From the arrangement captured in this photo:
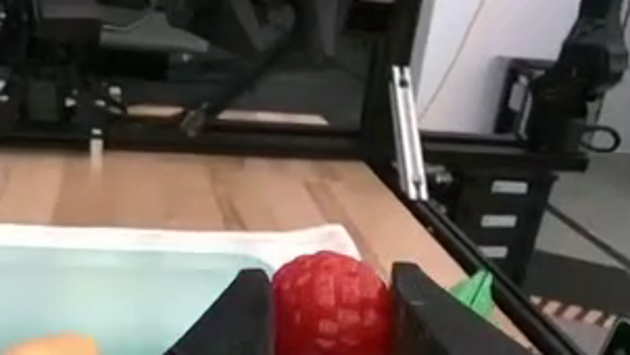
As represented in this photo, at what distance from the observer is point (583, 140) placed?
0.845 metres

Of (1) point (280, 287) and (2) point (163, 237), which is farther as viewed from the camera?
(2) point (163, 237)

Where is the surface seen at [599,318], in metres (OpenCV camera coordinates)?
(0.940, 0.469, 2.303)

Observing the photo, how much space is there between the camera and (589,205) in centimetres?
346.9

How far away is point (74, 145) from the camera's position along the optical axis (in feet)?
2.237

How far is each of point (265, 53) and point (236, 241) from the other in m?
0.227

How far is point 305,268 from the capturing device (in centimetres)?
10.3

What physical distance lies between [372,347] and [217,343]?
0.097ft

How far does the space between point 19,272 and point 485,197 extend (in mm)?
599

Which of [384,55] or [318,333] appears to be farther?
[384,55]

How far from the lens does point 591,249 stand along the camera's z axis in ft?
9.620

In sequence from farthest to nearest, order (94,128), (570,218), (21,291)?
(570,218) → (94,128) → (21,291)

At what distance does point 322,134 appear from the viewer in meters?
0.790

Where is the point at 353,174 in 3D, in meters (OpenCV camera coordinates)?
(0.040, -0.003, 0.742)

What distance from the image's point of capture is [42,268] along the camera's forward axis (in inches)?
13.71

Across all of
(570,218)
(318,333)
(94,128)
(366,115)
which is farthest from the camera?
(570,218)

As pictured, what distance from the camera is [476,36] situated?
358.3cm

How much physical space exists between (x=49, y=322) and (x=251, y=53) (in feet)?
0.598

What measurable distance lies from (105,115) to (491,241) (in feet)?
1.583

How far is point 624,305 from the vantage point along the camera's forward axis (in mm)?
2428

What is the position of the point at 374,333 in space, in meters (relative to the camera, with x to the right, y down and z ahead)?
(0.008, 0.023, 0.099)

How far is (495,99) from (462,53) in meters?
0.347

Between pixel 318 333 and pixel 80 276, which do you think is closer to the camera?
pixel 318 333
